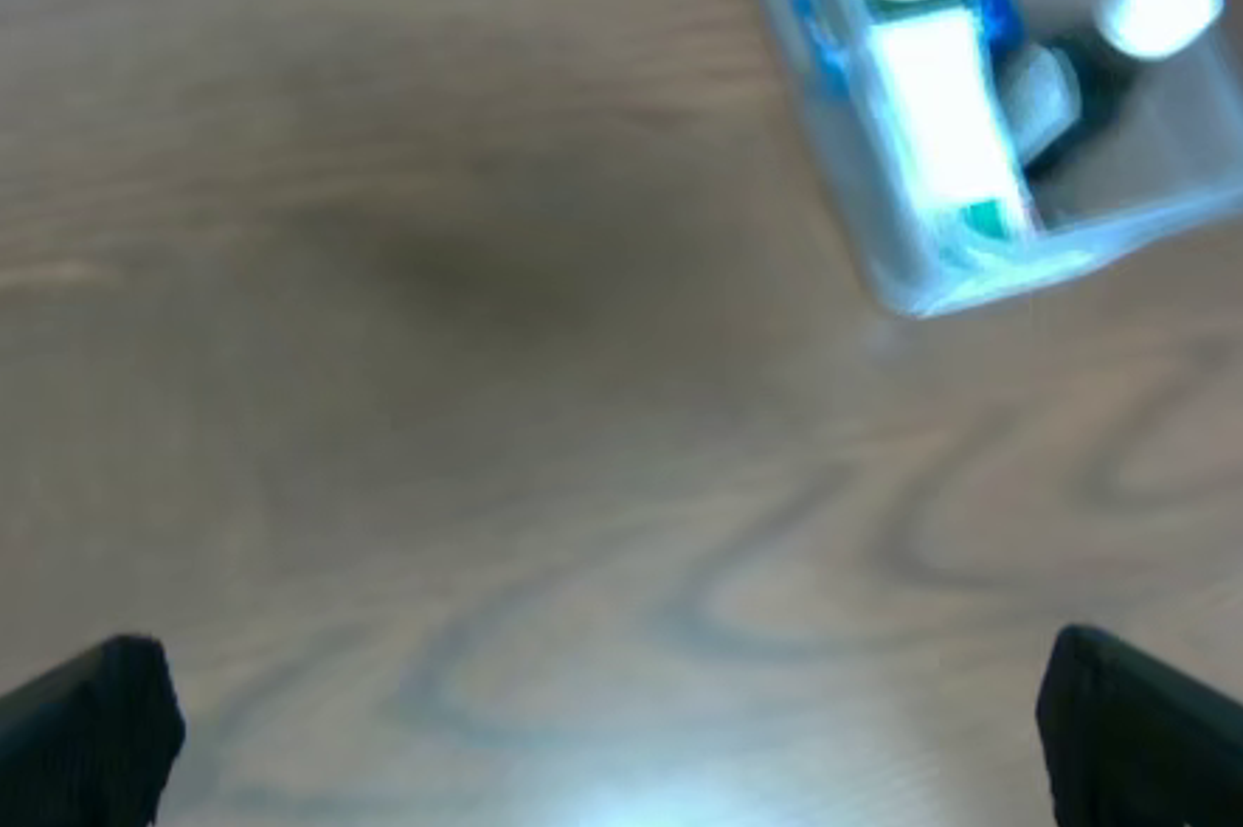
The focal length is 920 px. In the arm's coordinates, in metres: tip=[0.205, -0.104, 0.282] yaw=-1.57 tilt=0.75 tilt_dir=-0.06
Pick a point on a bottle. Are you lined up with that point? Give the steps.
Bottle: pixel (1070, 77)
Spot straight below the gripper: (541, 646)
Offset right in the image ≈ 0.207 m
Offset up in the image ≈ 0.224 m
Image right, in the arm's axes = (cos(yaw), sin(yaw)) = (cos(-1.57), sin(-1.57)) = (0.001, -1.000)
Image up, in the arm's axes = (-sin(yaw), cos(yaw)) = (1.000, 0.001)
Move = offset right × image right + offset up × image up = 0.207 × (0.001, -1.000) + 0.224 × (1.000, 0.001) = (0.224, -0.207) m
New position = tip + move = (0.205, -0.104) + (0.224, -0.207) = (0.429, -0.311) m
Distance to move = √(0.224² + (-0.207)²) = 0.305 m
Lined up (within 0.02 m)? 0.305 ≥ 0.02, so no
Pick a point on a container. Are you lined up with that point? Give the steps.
Container: pixel (1182, 170)
Spot straight below the gripper: (541, 646)
Offset right in the image ≈ 0.249 m
Offset up in the image ≈ 0.185 m
Image right, in the arm's axes = (cos(yaw), sin(yaw)) = (cos(-1.57), sin(-1.57)) = (0.001, -1.000)
Image up, in the arm's axes = (-sin(yaw), cos(yaw)) = (1.000, 0.001)
Move = offset right × image right + offset up × image up = 0.249 × (0.001, -1.000) + 0.185 × (1.000, 0.001) = (0.185, -0.249) m
New position = tip + move = (0.205, -0.104) + (0.185, -0.249) = (0.390, -0.353) m
Distance to move = √(0.185² + (-0.249)²) = 0.310 m
Lined up (within 0.02 m)? 0.310 ≥ 0.02, so no
